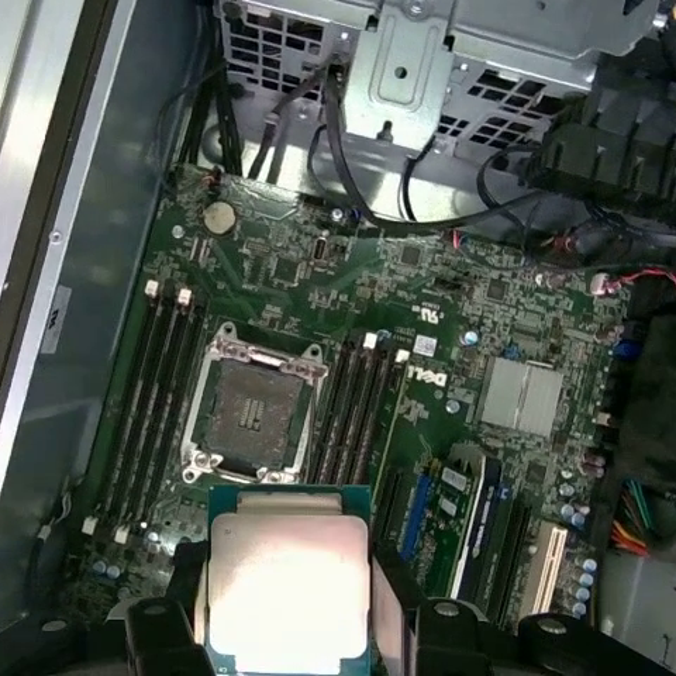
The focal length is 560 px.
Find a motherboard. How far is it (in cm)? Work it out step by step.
Position in the image: (423, 369)
Edges: (111, 384), (591, 509)
Size in pixels = √((591 - 111)² + (509 - 384)²) = 496 px
Physical size ≈ 30.8 cm
Distance from the camera = focal length · physical size / size in pixels = 560 · 30.8 / 496 = 34.8 cm
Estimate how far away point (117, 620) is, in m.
0.11
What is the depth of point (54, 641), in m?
0.10
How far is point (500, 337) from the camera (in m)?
0.35
